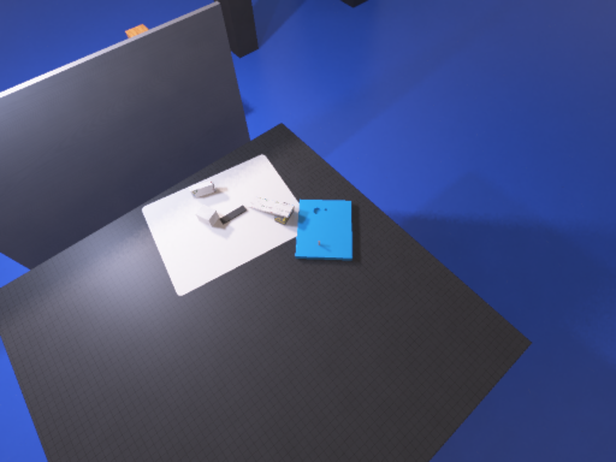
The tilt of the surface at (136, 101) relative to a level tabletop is 90°.
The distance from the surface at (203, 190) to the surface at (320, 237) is 415 mm.
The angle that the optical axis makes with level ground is 60°.
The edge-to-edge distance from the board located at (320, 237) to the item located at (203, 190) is 281 mm.
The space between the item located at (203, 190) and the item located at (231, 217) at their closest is 103 mm.
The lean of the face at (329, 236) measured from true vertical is 90°.
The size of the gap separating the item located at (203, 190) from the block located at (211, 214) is 67 mm.
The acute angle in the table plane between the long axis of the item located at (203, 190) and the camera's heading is 71°.
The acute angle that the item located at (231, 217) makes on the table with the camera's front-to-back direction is 55°.
